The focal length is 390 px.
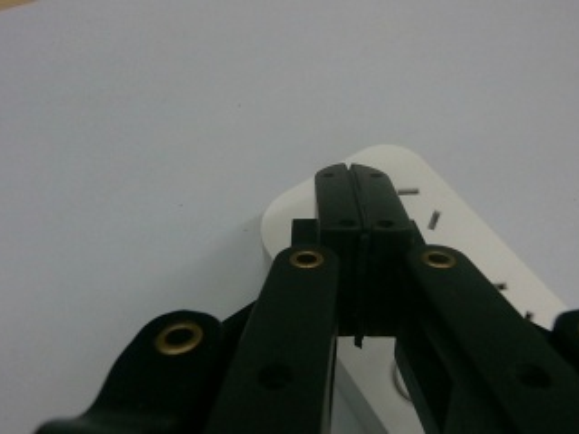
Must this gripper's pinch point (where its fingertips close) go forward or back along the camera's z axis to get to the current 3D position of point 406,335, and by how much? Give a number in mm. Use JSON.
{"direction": "back", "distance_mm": 33}

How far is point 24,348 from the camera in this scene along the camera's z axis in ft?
0.485

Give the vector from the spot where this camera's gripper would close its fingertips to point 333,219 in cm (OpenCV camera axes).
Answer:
(-0.9, -0.1, -2.5)

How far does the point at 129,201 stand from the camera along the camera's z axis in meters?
0.176

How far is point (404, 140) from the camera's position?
0.612 feet

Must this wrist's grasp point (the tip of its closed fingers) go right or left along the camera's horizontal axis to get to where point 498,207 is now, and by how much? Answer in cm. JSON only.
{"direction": "right", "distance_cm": 7.3}

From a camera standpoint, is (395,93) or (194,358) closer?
(194,358)

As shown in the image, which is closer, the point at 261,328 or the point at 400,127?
the point at 261,328

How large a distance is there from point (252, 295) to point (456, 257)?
9.2cm

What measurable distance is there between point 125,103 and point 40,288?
0.322ft

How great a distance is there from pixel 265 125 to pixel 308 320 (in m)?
0.147

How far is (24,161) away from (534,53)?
274mm

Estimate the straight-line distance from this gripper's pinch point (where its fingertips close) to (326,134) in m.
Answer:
0.090

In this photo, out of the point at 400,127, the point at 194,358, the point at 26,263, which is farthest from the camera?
the point at 400,127

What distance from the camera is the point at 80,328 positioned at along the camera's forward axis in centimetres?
15.0

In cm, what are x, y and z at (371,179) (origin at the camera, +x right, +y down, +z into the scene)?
(2.2, -1.0, 10.4)

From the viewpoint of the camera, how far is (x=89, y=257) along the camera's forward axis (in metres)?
0.164

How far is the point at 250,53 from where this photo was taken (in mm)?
222

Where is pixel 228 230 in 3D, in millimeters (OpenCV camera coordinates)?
(-25, 6, 166)

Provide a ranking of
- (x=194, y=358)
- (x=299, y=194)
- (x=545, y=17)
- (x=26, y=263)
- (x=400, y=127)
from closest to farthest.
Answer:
(x=194, y=358), (x=299, y=194), (x=26, y=263), (x=400, y=127), (x=545, y=17)

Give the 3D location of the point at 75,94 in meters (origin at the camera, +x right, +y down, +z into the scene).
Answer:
(-0.110, -0.063, 0.211)

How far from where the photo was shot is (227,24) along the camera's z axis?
0.775 feet

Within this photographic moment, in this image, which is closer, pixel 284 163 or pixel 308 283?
pixel 308 283

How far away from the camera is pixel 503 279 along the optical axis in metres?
0.116

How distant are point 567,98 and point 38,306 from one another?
26.4cm

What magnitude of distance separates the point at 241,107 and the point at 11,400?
0.149m

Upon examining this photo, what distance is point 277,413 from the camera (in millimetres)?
46
